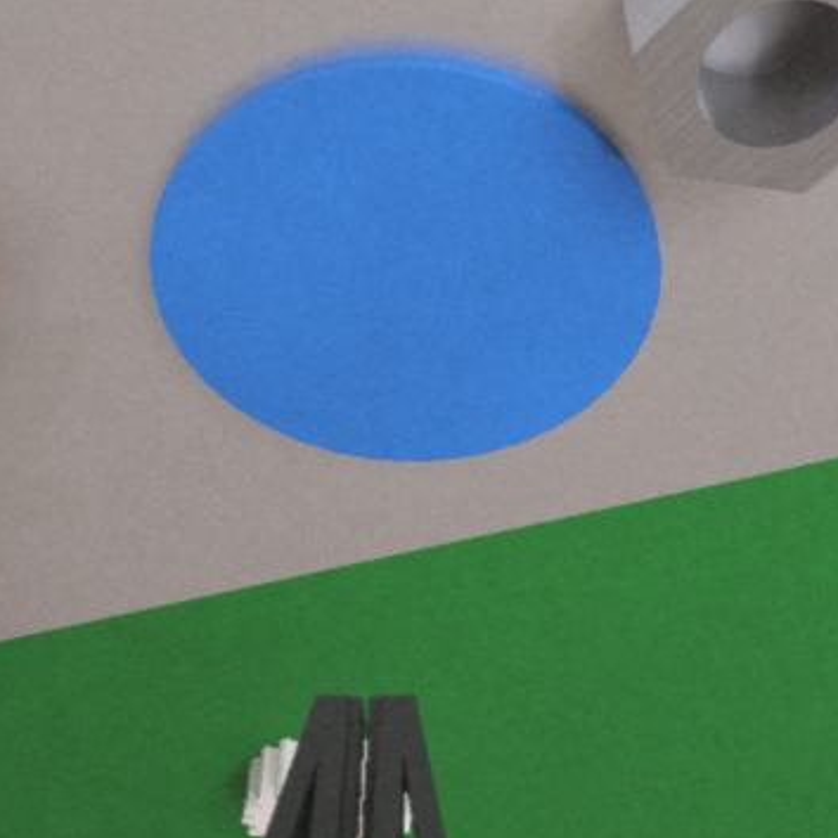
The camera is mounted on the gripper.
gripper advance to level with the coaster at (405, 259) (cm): 11.2
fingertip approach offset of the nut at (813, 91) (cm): 10.6
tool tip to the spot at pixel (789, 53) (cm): 13.2
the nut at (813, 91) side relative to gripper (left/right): right
